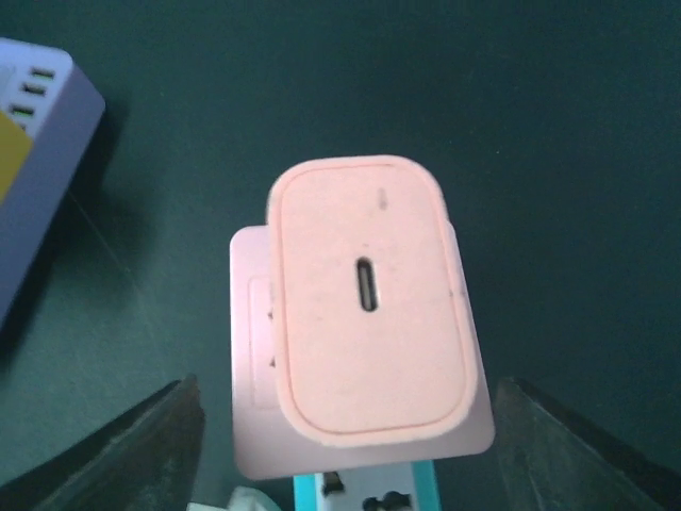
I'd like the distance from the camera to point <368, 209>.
64mm.
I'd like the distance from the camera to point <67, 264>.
195mm.
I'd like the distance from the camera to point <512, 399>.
79mm.
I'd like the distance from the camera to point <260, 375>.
93mm.
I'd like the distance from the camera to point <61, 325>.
186mm.
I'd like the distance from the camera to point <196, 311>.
189mm.
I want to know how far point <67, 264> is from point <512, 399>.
200mm.
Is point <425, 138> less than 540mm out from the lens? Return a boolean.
True
